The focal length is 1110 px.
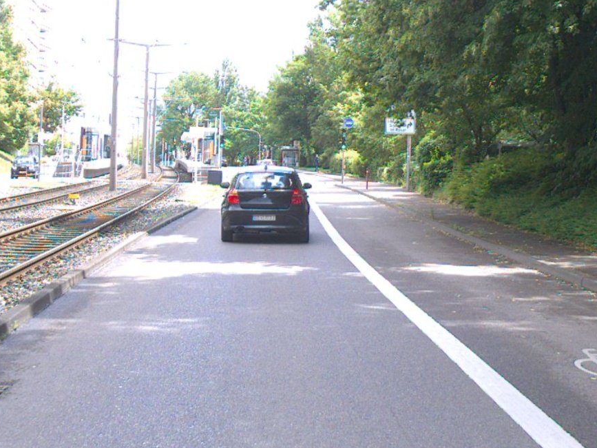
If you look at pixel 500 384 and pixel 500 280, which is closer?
pixel 500 384

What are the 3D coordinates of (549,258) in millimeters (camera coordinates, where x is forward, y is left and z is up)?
(17065, -3833, -500)

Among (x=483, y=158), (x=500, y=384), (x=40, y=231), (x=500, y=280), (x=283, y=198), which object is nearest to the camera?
(x=500, y=384)

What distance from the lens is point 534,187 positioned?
3043cm

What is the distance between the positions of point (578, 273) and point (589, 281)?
0.54 m

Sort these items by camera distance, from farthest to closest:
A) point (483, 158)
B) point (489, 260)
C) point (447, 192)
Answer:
point (447, 192)
point (483, 158)
point (489, 260)

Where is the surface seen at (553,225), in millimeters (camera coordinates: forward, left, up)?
(22796, -5207, -10)

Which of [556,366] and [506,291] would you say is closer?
[556,366]

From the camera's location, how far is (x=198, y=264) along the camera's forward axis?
16.7 m

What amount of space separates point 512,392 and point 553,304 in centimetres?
510

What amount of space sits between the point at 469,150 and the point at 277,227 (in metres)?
18.1

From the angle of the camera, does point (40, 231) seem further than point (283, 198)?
Yes

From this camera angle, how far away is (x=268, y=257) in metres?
18.0

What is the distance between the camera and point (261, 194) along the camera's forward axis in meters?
20.4

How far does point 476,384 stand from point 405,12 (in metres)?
13.0

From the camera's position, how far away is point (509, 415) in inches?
272

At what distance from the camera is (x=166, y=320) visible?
10.9 meters

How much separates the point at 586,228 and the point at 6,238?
10.9 metres

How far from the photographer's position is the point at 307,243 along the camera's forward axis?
21114 mm

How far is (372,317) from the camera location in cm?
1120

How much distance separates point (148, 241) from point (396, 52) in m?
5.88

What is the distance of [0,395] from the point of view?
7379mm

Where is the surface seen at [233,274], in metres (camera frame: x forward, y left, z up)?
(15.22, 0.89, -0.66)
